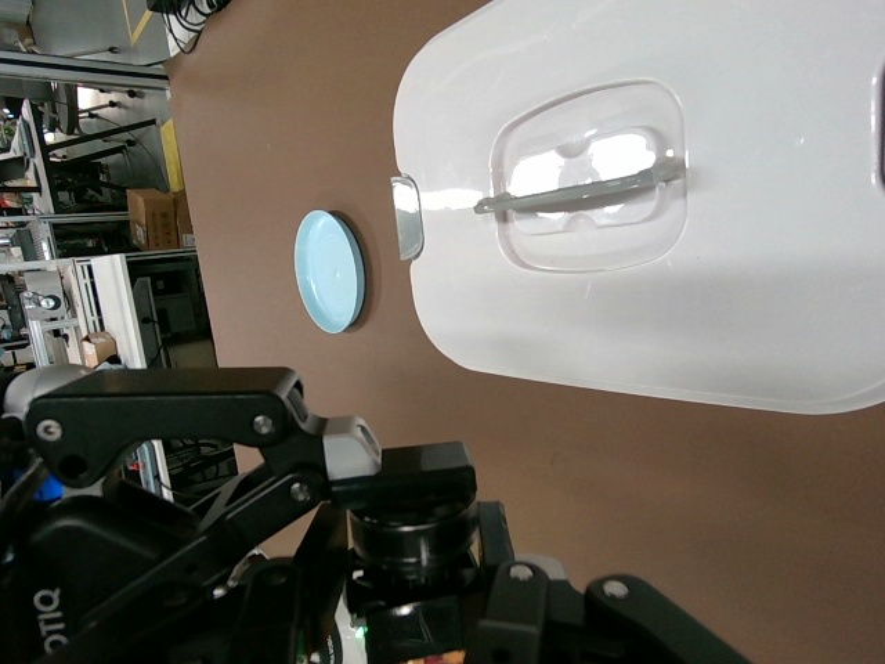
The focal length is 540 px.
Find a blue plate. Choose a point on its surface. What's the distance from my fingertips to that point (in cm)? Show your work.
Where the fingertips would meet: at (410, 529), depth ≈ 16.4 cm
Blue plate: at (329, 270), depth ≈ 79.3 cm
Forward = object depth - fingertip depth = 79.3 - 16.4 = 62.9 cm
Right of the fingertips ≈ -16.1 cm
Down from the fingertips ≈ -15.4 cm
Total distance = √(forward² + right² + down²) = √(62.9² + (-16.1)² + (-15.4)²) = 66.7 cm
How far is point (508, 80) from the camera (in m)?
0.319
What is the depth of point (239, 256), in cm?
109.4
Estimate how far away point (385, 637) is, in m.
0.126
